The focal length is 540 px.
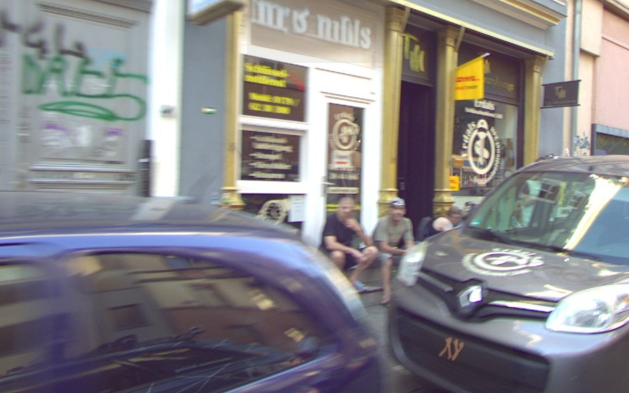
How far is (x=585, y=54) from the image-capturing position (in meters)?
10.1

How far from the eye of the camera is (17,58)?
14.5 feet

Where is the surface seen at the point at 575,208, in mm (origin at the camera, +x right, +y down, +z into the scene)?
(2531, 113, 5200)

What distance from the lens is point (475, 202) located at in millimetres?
4684

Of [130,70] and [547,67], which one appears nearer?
[130,70]

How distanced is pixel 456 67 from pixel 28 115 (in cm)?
550

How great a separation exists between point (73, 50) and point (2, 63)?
0.56 m

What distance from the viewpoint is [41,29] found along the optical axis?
4.54 meters

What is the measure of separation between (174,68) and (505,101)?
6.45 metres

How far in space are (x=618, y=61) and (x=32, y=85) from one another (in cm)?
1091

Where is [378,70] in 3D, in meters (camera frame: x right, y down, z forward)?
(0.83, -1.57, 6.99)

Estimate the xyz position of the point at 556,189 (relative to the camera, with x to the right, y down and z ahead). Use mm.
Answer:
(2320, -66, 5151)

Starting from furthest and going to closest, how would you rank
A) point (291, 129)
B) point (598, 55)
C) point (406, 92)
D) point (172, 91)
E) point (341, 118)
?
point (598, 55)
point (406, 92)
point (341, 118)
point (291, 129)
point (172, 91)

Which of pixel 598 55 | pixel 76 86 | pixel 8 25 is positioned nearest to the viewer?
pixel 8 25

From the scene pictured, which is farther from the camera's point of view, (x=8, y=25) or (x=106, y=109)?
(x=106, y=109)

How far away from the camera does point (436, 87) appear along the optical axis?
305 inches

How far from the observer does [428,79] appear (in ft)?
25.3

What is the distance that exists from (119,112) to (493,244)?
3.44m

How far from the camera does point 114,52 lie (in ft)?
16.1

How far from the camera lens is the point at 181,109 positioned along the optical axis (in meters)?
5.10

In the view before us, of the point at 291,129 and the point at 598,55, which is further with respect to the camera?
the point at 598,55

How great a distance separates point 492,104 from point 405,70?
210cm

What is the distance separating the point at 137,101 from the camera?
5.06 metres
